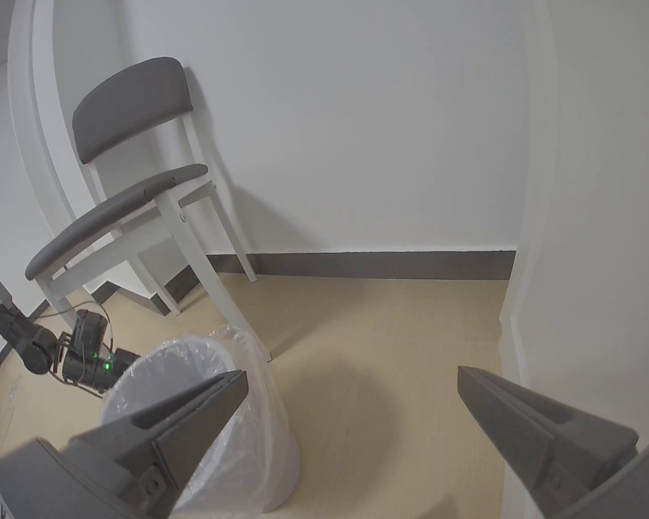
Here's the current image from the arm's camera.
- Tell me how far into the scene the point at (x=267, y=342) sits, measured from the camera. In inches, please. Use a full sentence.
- Relative to the camera, the point at (x=267, y=342) sits at a depth of 22 in.
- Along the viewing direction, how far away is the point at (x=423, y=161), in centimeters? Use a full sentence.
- The point at (x=423, y=161) appears at a camera distance of 43 cm.
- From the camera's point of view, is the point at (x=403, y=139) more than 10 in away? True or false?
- true
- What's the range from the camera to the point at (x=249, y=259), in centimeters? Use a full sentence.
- From the lens, the point at (x=249, y=259) is about 83 cm away.
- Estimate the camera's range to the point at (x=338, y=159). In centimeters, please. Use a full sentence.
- In camera coordinates, the point at (x=338, y=159) has a depth of 50 cm.
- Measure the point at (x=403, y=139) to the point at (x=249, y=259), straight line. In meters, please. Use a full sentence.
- Measured in 3D, the distance from the point at (x=403, y=139) to the point at (x=249, y=259) is 0.64 m.
